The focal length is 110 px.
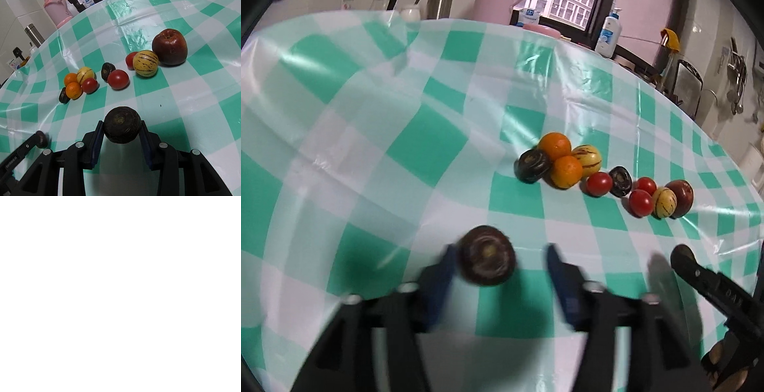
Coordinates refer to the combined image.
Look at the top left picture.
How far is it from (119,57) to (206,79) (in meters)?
0.188

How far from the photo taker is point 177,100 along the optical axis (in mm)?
136

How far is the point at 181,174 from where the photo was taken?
0.080 m

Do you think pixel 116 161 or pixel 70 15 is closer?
pixel 116 161

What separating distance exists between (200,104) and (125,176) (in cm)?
12.8

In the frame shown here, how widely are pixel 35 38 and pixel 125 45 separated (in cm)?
56.1

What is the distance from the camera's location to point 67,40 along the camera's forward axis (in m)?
0.267

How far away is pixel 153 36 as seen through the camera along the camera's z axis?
0.214 meters

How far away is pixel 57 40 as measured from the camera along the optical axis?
27.2 centimetres

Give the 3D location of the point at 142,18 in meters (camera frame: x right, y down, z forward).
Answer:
(0.052, -0.190, 0.213)

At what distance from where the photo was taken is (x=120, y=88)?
19.4 cm

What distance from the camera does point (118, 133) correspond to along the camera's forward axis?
9.9 cm

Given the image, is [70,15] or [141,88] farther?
[70,15]

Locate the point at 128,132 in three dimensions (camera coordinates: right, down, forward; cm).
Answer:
(0.8, 3.1, 9.8)

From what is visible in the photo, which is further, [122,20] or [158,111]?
[122,20]

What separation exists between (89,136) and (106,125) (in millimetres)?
23

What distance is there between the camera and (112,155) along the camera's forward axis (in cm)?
12.9
